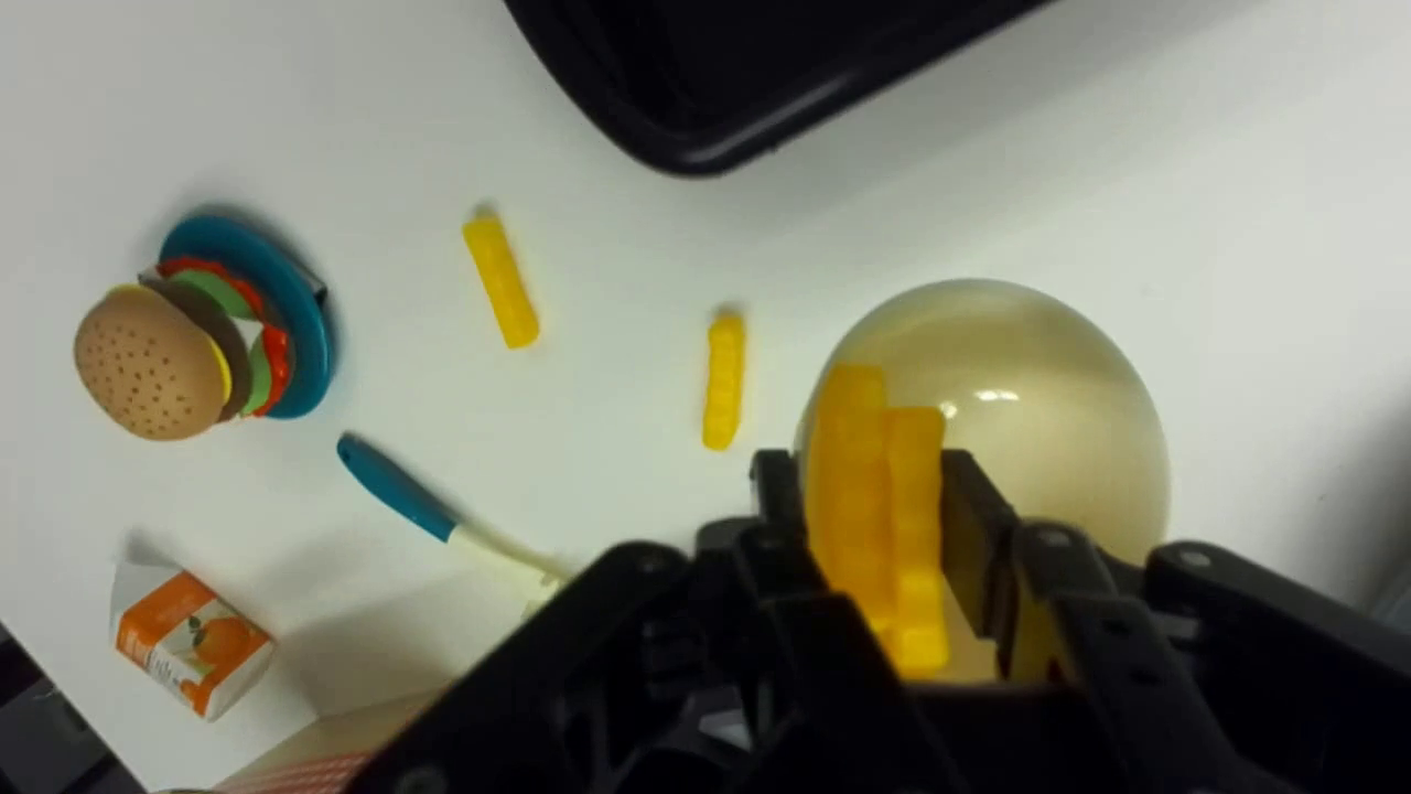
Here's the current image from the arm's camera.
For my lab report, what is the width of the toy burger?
9.9 cm
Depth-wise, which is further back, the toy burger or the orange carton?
the orange carton
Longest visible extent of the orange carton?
10.0 cm
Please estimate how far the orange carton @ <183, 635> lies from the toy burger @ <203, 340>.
24.1 cm
